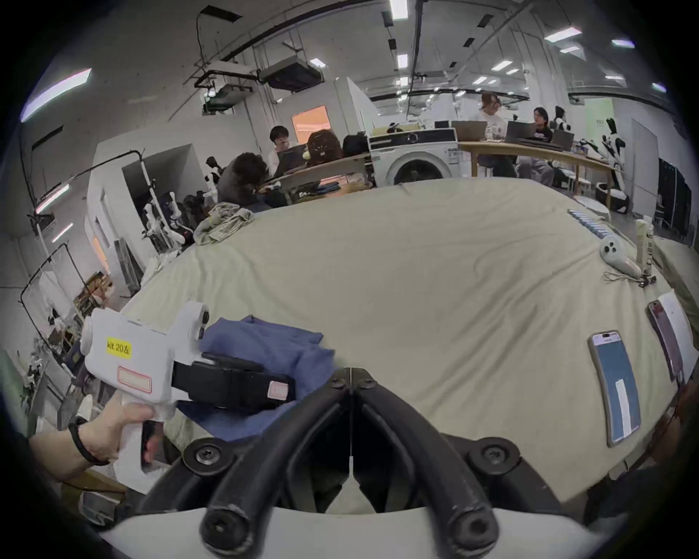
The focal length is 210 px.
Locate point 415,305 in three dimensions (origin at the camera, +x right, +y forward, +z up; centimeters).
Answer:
(9.1, 27.4, -3.6)

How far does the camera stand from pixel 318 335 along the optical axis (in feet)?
0.854

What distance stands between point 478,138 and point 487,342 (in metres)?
1.823

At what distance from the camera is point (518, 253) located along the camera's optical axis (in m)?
0.300

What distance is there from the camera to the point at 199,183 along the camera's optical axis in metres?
3.703

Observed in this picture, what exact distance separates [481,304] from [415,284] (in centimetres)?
10.4

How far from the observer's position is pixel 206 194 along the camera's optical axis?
11.339ft

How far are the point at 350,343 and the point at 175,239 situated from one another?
3321 mm

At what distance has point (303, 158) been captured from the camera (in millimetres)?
1418

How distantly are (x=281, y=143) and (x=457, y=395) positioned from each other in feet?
7.963

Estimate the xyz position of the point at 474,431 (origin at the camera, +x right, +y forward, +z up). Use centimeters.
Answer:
(11.1, 12.9, -13.5)

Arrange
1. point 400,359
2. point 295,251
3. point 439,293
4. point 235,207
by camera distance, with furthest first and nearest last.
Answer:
point 235,207 → point 295,251 → point 439,293 → point 400,359

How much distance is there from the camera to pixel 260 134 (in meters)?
4.610

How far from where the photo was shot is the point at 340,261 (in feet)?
1.373

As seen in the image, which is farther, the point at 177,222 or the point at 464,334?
the point at 177,222

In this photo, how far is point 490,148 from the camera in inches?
37.60

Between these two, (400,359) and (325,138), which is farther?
(325,138)

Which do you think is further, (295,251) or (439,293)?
(295,251)

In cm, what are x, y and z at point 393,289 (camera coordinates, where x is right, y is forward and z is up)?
(6.7, 31.4, -1.4)

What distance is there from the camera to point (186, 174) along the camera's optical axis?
356.2 cm

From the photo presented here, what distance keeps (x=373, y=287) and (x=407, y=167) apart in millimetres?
1229

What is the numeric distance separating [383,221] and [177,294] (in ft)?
2.173

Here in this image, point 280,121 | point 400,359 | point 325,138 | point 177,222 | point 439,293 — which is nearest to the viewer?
point 400,359
